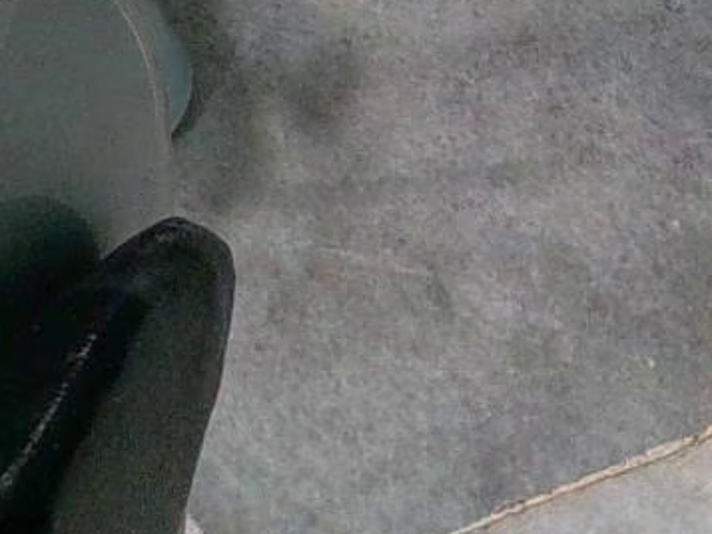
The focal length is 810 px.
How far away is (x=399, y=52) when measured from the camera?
1.418 feet

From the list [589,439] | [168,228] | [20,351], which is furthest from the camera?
[589,439]

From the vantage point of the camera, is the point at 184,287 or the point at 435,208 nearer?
the point at 184,287

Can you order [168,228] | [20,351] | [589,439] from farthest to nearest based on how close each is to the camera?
[589,439], [168,228], [20,351]

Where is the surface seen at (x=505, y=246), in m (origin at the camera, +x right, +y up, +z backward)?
(0.076, 0.010, -0.407)

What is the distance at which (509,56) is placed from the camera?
42.7 cm

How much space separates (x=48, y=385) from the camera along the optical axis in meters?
0.065

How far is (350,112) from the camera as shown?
42.7 centimetres

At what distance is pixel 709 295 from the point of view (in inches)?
15.64

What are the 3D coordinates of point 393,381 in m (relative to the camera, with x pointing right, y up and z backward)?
(0.018, -0.055, -0.395)

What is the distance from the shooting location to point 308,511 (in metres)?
0.384

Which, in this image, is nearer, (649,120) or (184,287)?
(184,287)

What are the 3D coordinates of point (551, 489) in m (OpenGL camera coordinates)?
(0.091, -0.104, -0.380)

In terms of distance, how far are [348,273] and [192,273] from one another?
0.321m

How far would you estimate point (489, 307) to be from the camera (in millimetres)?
400

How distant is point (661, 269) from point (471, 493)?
0.476ft

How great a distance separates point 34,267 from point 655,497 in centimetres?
35.3

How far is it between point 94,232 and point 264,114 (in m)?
0.337

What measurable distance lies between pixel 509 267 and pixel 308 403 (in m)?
0.119

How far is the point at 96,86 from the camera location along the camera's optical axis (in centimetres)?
9.8

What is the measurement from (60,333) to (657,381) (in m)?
0.364

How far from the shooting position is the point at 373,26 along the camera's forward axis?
43.7cm
